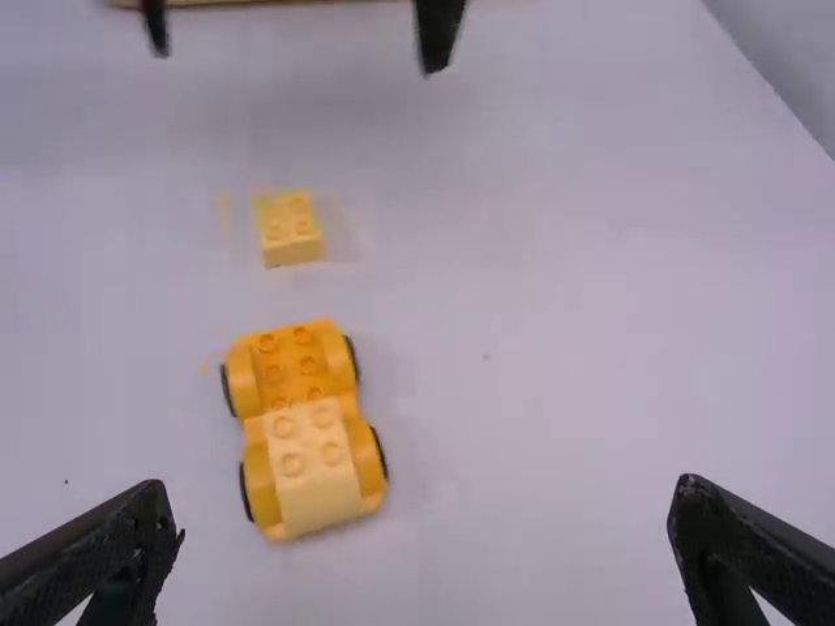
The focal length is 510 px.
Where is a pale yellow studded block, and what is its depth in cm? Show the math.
Position in the image: (291, 234)
Edges: (283, 193), (295, 262)
Apparent span = √((295 − 283)² + (262 − 193)²) = 70 px
True span ≈ 4.0 cm
Depth = focal length × true span ÷ apparent span = 510 × 4.0 ÷ 70 = 29.1 cm
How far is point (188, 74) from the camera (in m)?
0.35
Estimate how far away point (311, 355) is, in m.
0.24
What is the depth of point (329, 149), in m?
0.33
